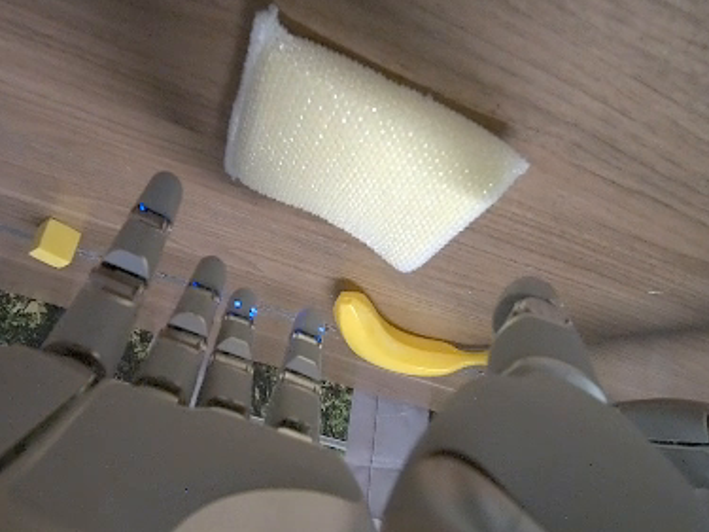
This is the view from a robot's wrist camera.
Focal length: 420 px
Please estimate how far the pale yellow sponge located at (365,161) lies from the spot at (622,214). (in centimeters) 12 centimeters
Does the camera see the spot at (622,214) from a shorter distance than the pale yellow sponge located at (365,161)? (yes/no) No.
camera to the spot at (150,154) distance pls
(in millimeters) The spot at (150,154) sits about 212 millimeters away.
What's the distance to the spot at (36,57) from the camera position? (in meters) The depth is 0.16 meters.
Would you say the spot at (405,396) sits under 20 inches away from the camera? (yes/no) No.
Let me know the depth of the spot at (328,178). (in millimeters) It's 175 millimeters away.
